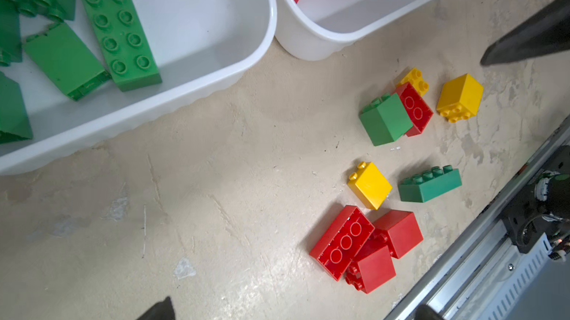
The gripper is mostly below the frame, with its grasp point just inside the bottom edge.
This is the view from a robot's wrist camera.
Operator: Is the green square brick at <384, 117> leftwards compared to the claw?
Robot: No
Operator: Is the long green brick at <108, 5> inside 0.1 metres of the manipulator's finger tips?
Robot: No
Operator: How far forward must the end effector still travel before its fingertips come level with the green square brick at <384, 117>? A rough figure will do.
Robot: 19 centimetres
